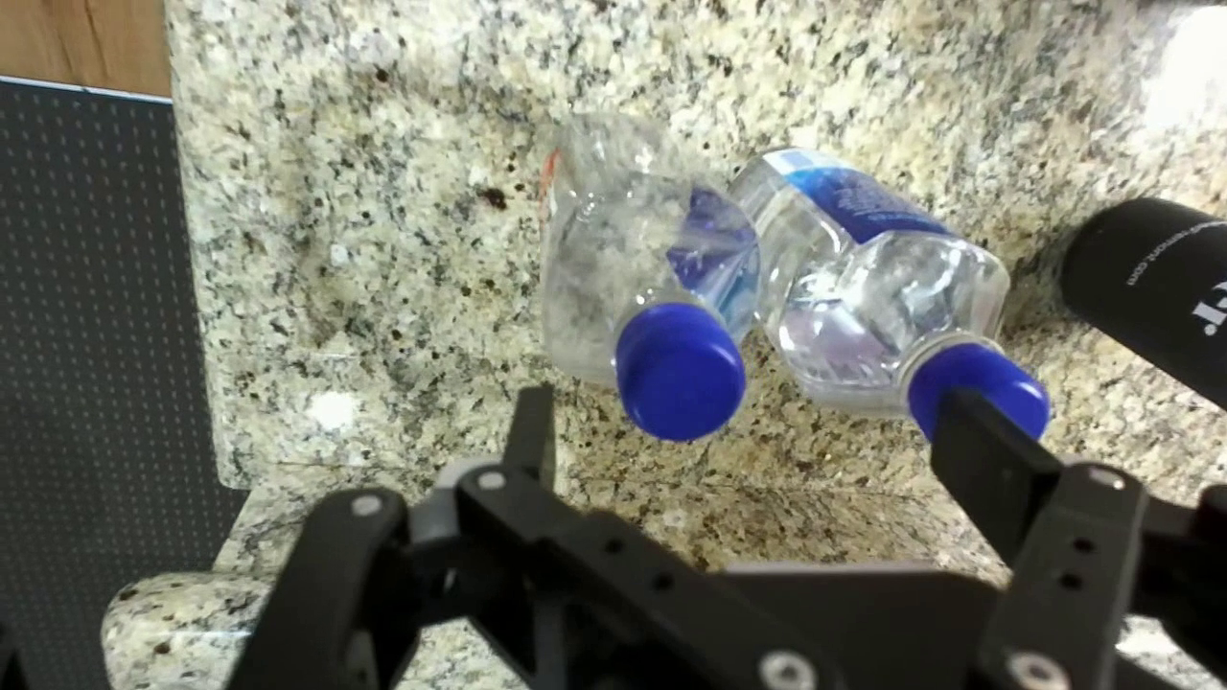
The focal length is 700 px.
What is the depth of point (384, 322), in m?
0.340
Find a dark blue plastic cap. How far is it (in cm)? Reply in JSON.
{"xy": [679, 367], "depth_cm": 15.9}
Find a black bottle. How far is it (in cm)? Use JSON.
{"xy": [1144, 271], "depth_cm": 32.2}
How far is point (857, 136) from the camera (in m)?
0.325
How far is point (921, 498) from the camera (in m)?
0.436
